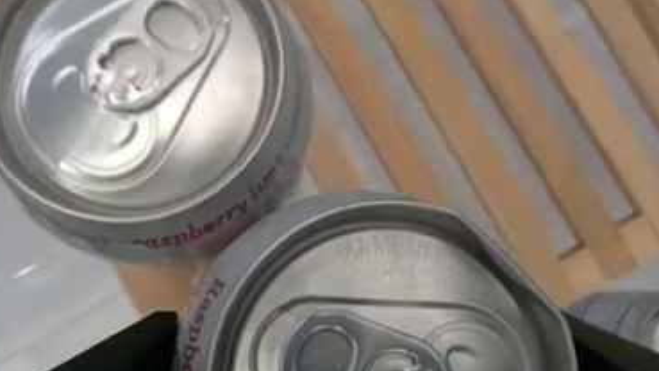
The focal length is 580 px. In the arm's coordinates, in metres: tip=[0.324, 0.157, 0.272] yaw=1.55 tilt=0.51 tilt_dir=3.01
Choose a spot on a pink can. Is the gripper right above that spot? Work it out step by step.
Pink can: pixel (383, 366)
Spot straight below the gripper: (347, 335)
Offset right in the image ≈ 0.001 m
Offset up in the image ≈ -0.004 m
Image right, in the arm's axes = (cos(yaw), sin(yaw)) = (cos(1.55), sin(1.55)) = (0.021, 1.000)
Image up, in the arm's axes = (-sin(yaw), cos(yaw)) = (-1.000, 0.021)
Move = offset right × image right + offset up × image up = 0.001 × (0.021, 1.000) + (-0.004) × (-1.000, 0.021) = (0.004, 0.001) m
New position = tip + move = (0.324, 0.157) + (0.004, 0.001) = (0.328, 0.158) m
Length of the move = √(0.004² + 0.001²) = 0.004 m
Lined up (within 0.02 m)? 0.004 < 0.02, so yes
